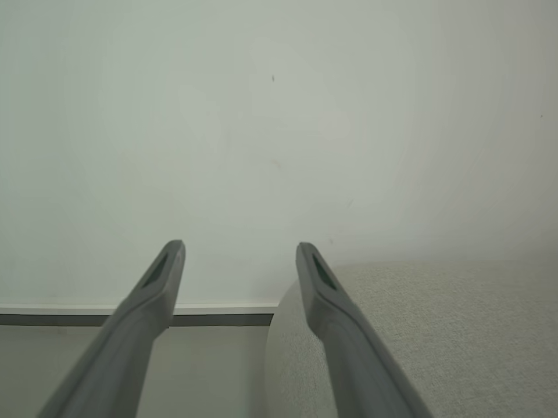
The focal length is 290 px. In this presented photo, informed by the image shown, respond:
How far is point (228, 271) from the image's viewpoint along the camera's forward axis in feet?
2.195

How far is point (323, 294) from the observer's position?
84 millimetres

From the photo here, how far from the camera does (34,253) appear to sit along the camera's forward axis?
1.907 feet

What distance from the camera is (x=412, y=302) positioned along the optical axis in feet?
1.086

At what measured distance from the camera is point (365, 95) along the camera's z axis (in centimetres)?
56.7

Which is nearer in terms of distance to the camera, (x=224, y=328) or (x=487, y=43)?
(x=487, y=43)

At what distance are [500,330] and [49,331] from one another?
0.909m

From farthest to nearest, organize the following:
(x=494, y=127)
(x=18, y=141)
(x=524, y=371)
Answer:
1. (x=494, y=127)
2. (x=18, y=141)
3. (x=524, y=371)

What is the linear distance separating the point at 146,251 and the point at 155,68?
0.379 meters

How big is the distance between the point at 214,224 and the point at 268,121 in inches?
9.64

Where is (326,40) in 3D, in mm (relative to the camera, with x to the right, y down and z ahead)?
(80, -291, 524)

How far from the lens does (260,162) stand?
58.5cm

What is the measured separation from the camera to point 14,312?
0.615m

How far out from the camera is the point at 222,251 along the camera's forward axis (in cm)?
64.7

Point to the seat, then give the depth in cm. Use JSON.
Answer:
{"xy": [453, 337], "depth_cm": 28.1}

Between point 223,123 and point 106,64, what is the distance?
229mm

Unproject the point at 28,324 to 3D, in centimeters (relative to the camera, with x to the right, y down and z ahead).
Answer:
(-66.3, 30.5, 63.9)

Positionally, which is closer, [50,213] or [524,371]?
[524,371]
